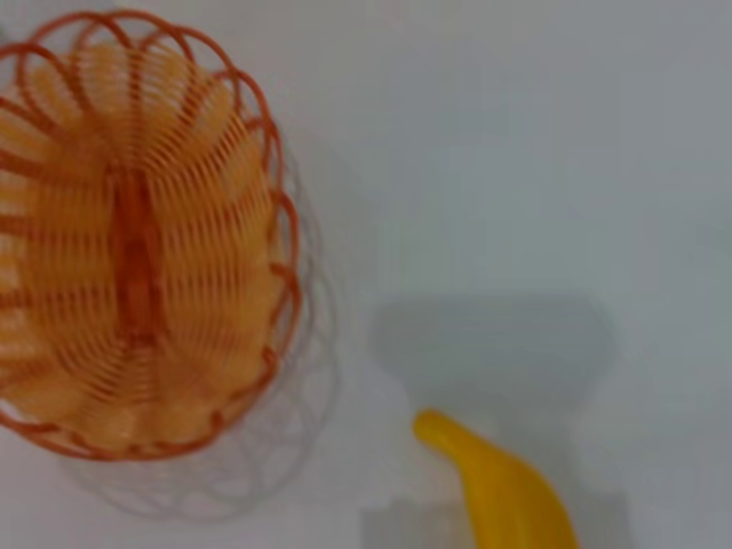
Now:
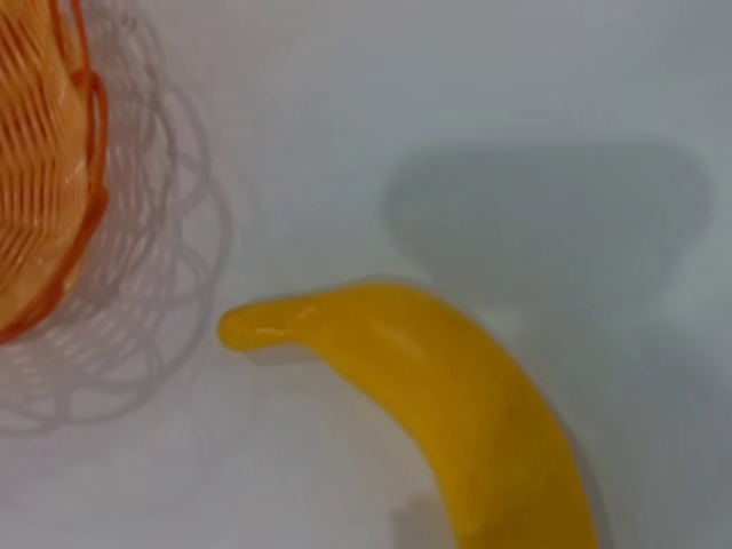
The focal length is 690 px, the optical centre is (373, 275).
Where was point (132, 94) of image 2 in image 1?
[294, 272]
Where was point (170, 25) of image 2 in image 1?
[334, 229]
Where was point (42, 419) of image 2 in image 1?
[163, 511]
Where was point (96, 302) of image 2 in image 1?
[227, 427]
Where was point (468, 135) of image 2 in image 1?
[534, 373]
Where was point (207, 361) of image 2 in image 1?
[298, 499]
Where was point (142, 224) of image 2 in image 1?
[276, 375]
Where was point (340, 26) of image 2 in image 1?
[457, 263]
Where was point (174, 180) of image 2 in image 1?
[308, 346]
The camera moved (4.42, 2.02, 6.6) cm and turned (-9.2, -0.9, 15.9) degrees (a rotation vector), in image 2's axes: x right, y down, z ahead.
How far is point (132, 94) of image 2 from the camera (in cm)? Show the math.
In image 1: (294, 272)
Lens distortion: small
With the camera's turn undone = (294, 272) rotated by (9.2, 0.9, -15.9) degrees = (291, 182)
Shift in x = 291 - 132 = 159 px
Pixels from centre = 291 - 373 = -82 px
Depth = (focal length * move right - pixels from centre * move ahead) / shift = (690 * 4.42 - (-82) * 6.6) / 159 = (3049.8 - (-541.2)) / 159 = 3591 / 159 = 22.6 cm
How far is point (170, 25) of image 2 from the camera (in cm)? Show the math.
In image 1: (334, 229)
Lens distortion: small
With the camera's turn undone = (334, 229) rotated by (9.2, 0.9, -15.9) degrees = (317, 128)
Shift in x = 317 - 170 = 147 px
Pixels from centre = 317 - 373 = -56 px
Depth = (focal length * move right - pixels from centre * move ahead) / shift = (690 * 4.42 - (-56) * 6.6) / 147 = (3049.8 - (-369.6)) / 147 = 3419.4 / 147 = 23.3 cm
